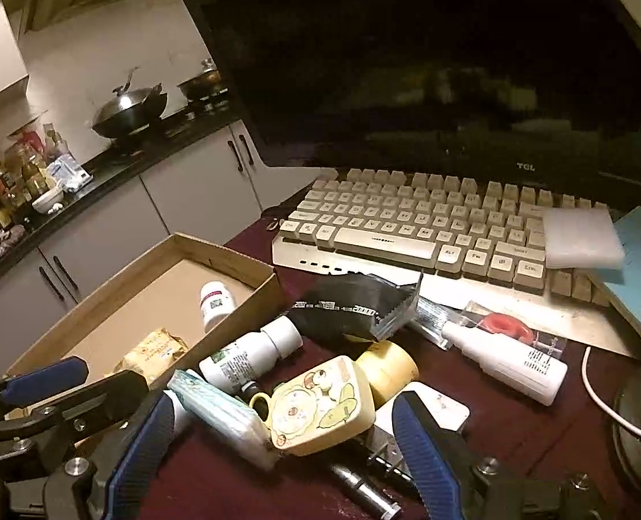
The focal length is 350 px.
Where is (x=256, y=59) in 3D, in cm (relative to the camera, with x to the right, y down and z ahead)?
(-7.2, -25.2, 38.4)

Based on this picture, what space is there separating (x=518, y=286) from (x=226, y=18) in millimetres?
432

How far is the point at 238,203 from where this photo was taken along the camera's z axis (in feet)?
4.284

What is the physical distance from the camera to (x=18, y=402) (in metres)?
0.131

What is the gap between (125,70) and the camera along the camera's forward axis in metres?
1.257

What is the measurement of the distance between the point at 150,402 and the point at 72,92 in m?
1.610

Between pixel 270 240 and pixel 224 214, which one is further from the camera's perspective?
pixel 224 214

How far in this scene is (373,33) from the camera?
0.297 metres

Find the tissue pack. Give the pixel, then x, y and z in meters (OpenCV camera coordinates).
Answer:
(224,416), at (-0.054, 0.089, 0.182)

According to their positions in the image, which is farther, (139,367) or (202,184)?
(202,184)

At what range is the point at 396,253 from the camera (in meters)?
0.318

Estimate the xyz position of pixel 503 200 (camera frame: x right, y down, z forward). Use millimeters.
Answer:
(183, -62, 315)

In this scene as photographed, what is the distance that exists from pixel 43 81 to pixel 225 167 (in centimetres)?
92.0

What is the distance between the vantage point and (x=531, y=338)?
0.222 meters

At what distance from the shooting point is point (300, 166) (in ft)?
1.592

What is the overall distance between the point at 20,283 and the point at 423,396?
106.0 centimetres

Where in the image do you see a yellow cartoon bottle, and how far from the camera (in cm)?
[321, 413], 18.2 cm

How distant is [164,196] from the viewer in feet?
3.489
